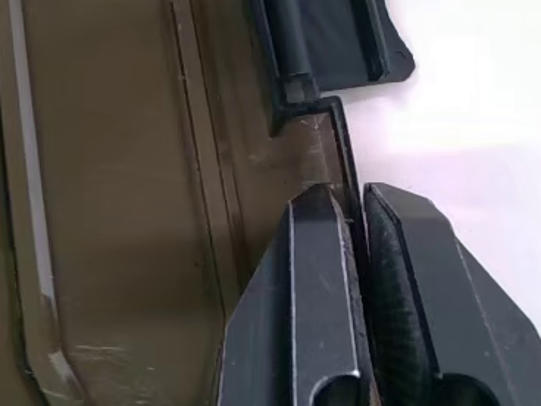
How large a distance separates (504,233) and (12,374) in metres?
0.090

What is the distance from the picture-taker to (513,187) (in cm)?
11.3

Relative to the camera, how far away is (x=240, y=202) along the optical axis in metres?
0.103

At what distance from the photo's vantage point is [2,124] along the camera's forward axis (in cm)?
10.0

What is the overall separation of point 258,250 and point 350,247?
0.027 metres

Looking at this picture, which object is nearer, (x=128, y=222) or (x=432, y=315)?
(x=432, y=315)

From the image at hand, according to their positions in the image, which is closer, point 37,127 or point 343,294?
point 343,294

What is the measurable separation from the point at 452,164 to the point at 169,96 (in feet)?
0.183

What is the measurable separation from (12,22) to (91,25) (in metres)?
0.014

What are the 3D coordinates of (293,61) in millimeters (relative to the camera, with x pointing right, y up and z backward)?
(4, 24, -96)

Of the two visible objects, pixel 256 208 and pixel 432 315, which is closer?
pixel 432 315

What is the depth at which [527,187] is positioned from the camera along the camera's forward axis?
0.113 metres

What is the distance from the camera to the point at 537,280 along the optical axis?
108mm

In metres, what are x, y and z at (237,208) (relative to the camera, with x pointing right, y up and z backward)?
(-0.006, -0.001, -0.103)

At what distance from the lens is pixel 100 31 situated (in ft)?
0.351

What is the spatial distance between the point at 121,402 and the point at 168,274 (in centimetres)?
2.1

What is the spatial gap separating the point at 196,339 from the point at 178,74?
0.156 ft

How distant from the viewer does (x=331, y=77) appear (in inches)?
3.97

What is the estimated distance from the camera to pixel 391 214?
0.080 meters

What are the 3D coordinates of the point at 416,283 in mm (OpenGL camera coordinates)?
(17, -9, -68)

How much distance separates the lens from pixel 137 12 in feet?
0.356
